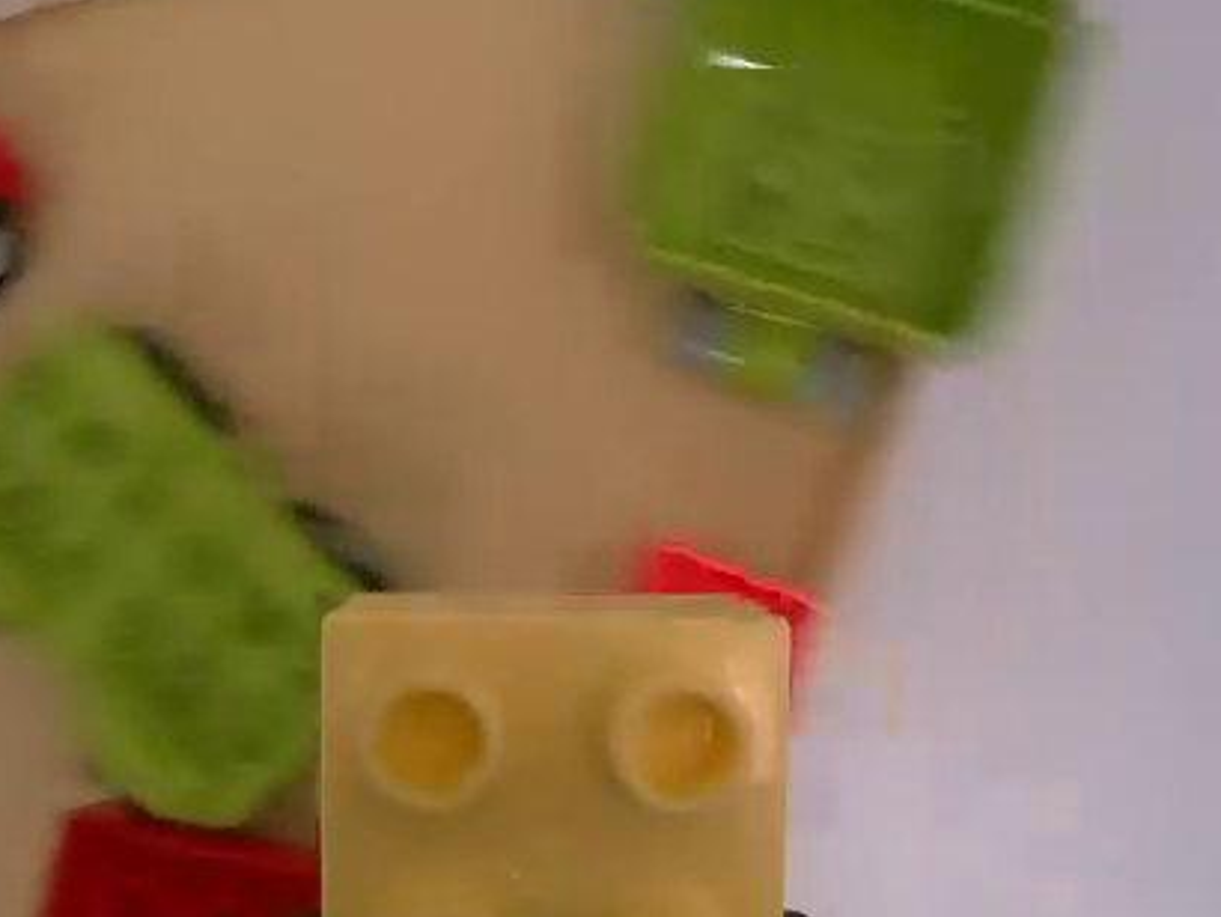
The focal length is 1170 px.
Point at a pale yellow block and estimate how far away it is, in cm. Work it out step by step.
Pixel: (555, 769)
Opposite edges: (323, 887), (781, 887)
Apparent size = 781 − 323 = 458 px
True size ≈ 3.2 cm
Depth = focal length × true size ÷ apparent size = 1170 × 3.2 ÷ 458 = 8.2 cm
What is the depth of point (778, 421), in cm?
23.2
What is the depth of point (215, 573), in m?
0.214
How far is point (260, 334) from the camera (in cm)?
24.3
